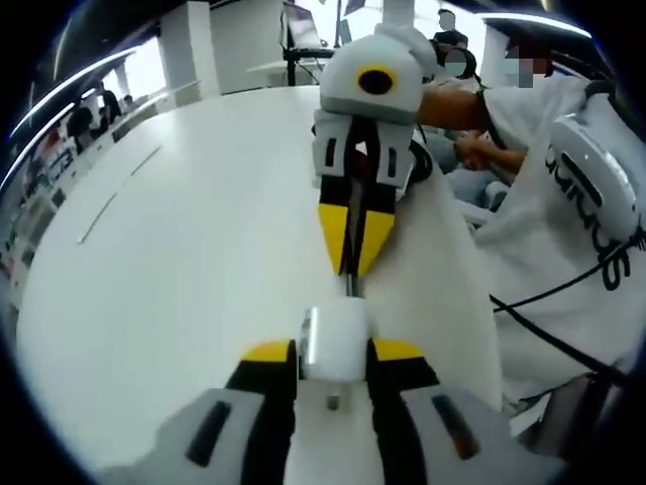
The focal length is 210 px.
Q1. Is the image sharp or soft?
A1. The image is rather soft, with blurry detail in the background.

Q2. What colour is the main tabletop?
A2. The main tabletop is white.

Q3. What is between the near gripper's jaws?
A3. A white cylindrical object

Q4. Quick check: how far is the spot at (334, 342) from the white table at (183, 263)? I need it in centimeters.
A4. 15.9

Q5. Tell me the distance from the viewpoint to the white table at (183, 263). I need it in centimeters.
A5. 16.8

